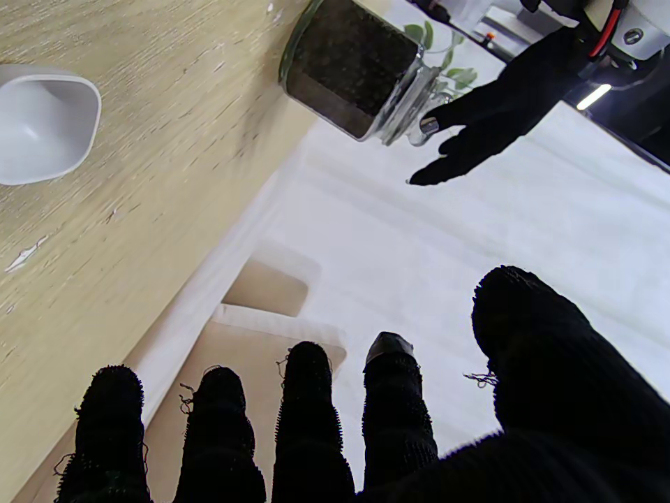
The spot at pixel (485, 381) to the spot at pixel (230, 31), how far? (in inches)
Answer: 24.5
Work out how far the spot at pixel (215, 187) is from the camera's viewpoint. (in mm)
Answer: 434
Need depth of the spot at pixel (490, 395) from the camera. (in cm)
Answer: 64.0
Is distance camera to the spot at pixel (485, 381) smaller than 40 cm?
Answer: No
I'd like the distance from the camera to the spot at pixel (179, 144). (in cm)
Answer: 28.8
